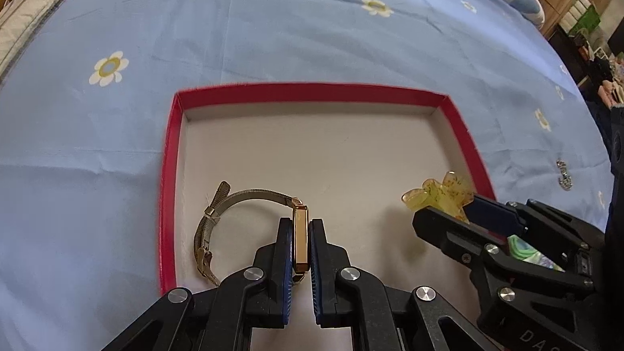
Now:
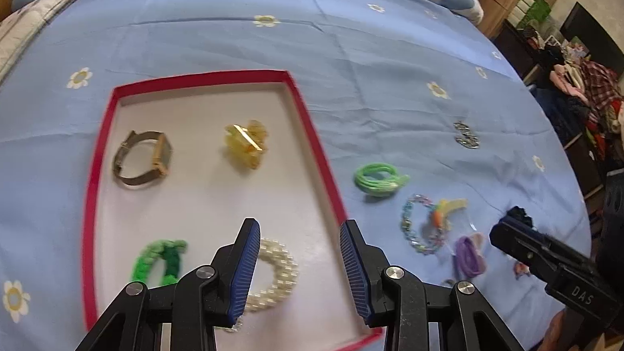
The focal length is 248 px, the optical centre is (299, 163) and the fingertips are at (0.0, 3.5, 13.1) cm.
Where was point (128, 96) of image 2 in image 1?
[200, 107]
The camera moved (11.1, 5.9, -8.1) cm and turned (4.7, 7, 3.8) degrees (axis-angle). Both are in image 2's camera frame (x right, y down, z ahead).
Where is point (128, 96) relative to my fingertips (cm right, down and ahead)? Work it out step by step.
Match in image 1: (200, 107)
Lens distortion: too large to triangulate
Depth by eye ≈ 22.9 cm
Right of the camera ≈ -19.9 cm
Down from the camera ≈ -7.8 cm
Offset = (right, down, depth) - fingertips = (-19.9, -7.8, 22.9) - (0.0, 3.5, 13.1) = (-19.9, -11.3, 9.8) cm
Between the fingers? no
